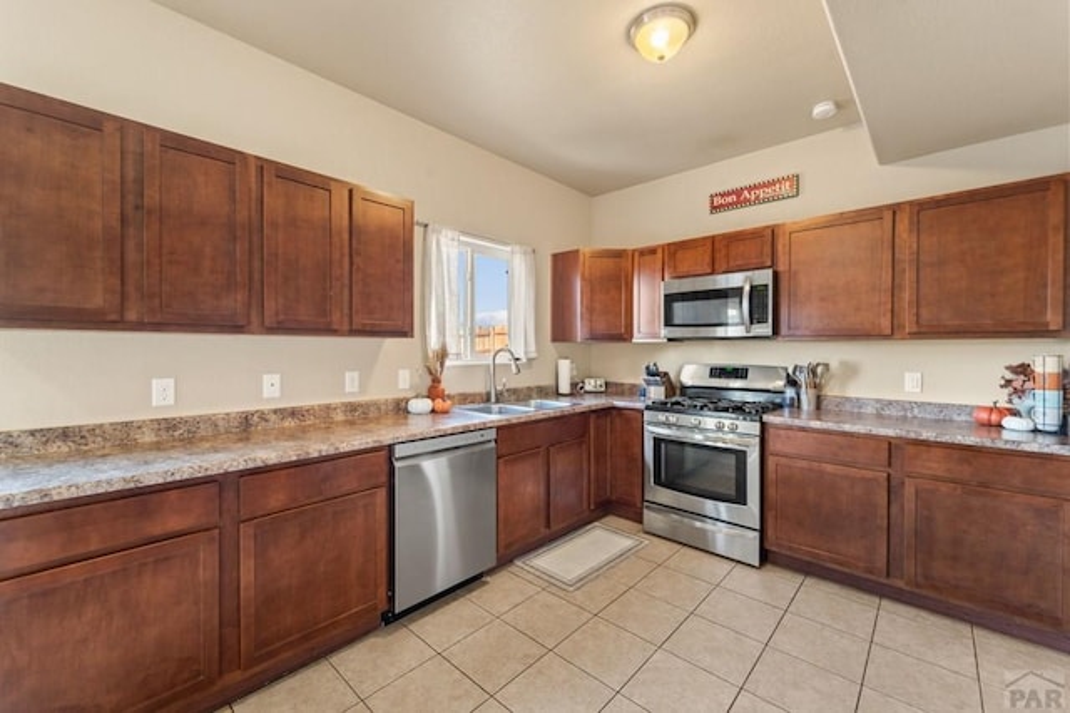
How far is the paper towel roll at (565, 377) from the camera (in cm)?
406.6
